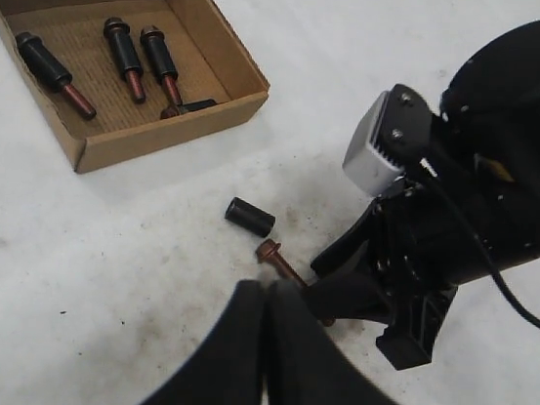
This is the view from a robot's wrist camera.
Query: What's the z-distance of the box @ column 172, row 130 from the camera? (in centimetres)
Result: It's roughly 33.1 centimetres from the lens.
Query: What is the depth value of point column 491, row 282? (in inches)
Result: Looks like 17.5 inches.
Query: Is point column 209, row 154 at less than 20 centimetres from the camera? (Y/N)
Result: N
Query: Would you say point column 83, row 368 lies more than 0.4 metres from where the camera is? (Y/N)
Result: N
